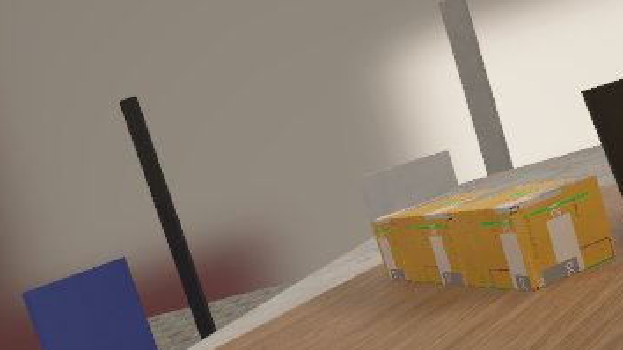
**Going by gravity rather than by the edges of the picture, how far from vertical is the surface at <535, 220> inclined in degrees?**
0

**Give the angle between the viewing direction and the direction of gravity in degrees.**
90

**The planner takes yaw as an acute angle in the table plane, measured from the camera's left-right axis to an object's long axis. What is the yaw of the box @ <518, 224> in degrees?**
71

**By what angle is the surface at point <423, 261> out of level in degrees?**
90

